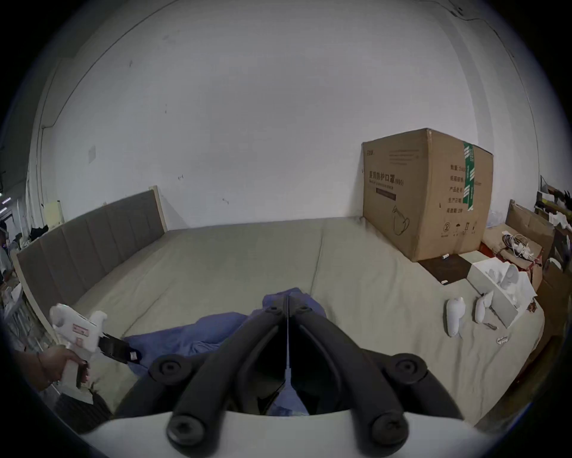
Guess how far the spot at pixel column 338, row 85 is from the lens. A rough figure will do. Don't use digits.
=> seven hundred eighty-two millimetres
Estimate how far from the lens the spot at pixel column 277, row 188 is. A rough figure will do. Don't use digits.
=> one thousand forty-eight millimetres
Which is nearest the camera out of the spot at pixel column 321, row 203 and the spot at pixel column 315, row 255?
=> the spot at pixel column 315, row 255
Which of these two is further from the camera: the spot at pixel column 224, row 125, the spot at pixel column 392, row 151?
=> the spot at pixel column 224, row 125
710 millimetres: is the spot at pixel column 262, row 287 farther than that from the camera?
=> no
